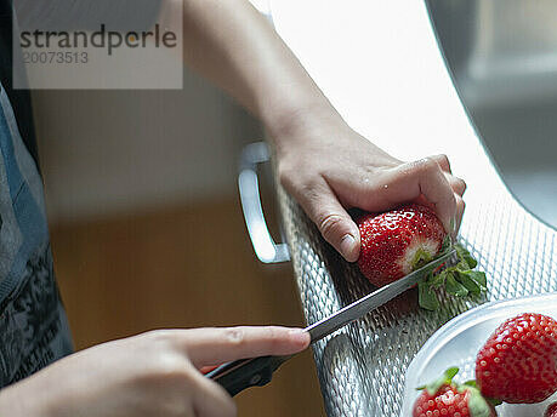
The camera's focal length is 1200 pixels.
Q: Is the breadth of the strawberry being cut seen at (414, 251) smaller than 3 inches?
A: Yes.
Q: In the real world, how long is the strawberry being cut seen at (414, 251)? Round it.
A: 3 inches.
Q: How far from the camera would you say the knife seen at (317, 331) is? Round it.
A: 24 inches.
